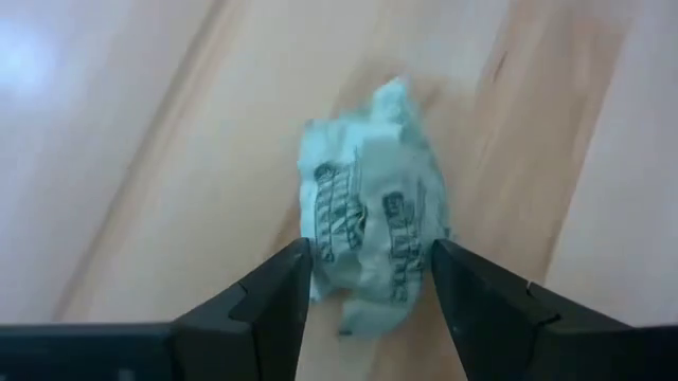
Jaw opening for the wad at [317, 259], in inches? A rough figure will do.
~2 in

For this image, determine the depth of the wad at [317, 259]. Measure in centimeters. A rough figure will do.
~10 cm

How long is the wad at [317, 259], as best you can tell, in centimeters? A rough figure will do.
~7 cm

